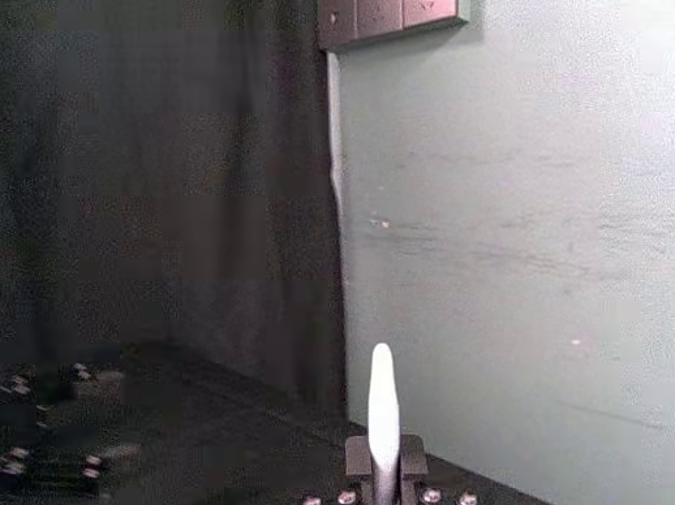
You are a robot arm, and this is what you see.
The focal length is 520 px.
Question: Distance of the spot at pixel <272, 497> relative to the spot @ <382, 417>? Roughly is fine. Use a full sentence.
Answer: The straight-line distance between the spot @ <382, 417> and the spot at pixel <272, 497> is 346 millimetres.

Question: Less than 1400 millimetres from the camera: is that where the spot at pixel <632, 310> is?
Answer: yep

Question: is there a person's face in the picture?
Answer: no, there's no face in view.

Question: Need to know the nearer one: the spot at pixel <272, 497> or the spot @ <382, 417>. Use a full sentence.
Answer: Of the two, the spot at pixel <272, 497> and the spot @ <382, 417>, the one nearest the camera is the spot @ <382, 417>.

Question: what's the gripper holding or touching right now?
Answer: nothing that i can see

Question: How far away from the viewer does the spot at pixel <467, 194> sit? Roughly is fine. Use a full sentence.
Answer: From where the picture was taken, the spot at pixel <467, 194> is about 767 millimetres away.

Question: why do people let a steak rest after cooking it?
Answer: resting helps the meat hold onto its juices when you slice it.

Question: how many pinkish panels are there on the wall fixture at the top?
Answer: three

